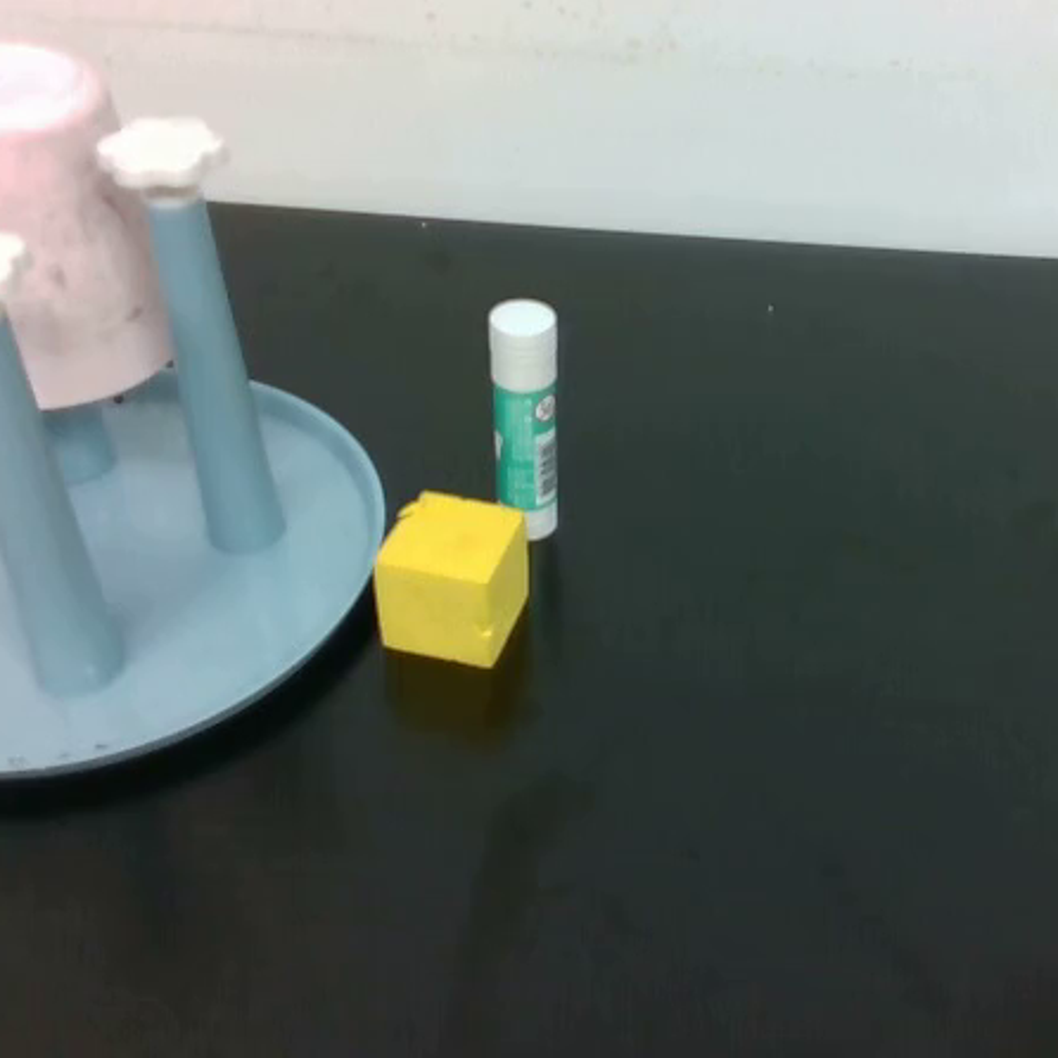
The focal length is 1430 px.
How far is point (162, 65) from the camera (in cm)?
49.8
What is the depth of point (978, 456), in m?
0.438
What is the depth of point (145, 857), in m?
0.311
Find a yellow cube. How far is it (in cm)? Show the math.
Pixel: (451, 565)
Endpoints: (435, 655), (467, 502)
Span in the image = √((467 - 435)² + (655 - 502)²) = 156 px
True span ≈ 3.9 cm
Distance from the camera = focal length × true span / span in the image = 1430 × 3.9 / 156 = 35.8 cm
